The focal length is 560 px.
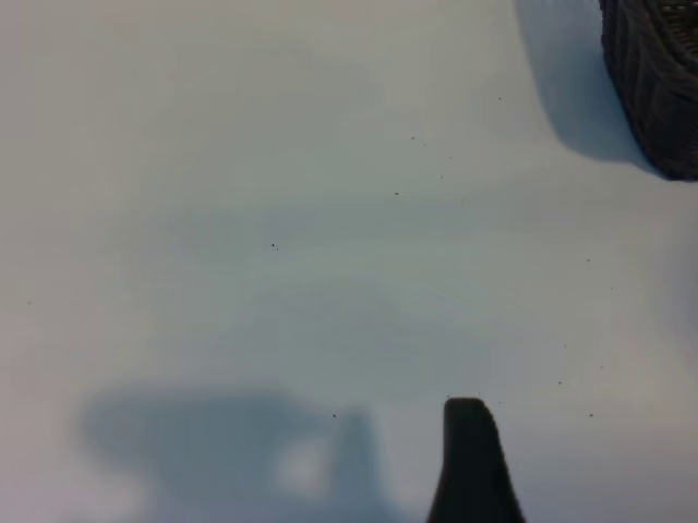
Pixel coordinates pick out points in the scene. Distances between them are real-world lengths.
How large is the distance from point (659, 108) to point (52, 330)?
392mm

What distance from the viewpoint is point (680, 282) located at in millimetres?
352

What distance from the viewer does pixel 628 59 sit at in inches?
15.01

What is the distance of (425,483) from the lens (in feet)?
0.972

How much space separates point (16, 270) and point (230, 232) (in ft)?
0.442

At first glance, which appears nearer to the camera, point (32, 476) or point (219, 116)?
point (32, 476)

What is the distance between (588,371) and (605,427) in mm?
32

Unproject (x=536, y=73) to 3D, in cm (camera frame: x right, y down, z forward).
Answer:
(14.1, -13.6, 44.2)

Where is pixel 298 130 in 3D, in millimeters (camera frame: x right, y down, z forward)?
(-42, -86, 415)

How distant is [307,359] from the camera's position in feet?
1.080

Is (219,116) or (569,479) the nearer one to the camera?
(569,479)

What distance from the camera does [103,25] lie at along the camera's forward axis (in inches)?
18.55

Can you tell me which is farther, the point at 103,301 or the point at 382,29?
the point at 382,29

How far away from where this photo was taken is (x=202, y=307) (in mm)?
346

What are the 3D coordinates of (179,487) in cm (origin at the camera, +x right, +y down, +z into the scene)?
(-9.2, 12.6, 29.6)

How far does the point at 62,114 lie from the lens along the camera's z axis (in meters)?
0.424

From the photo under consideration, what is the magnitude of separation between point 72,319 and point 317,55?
0.267 metres

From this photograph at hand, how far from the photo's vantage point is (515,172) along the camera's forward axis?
39.4 cm

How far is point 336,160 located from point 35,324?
8.55 inches

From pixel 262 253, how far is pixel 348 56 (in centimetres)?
18.8

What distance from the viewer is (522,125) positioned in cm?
41.6
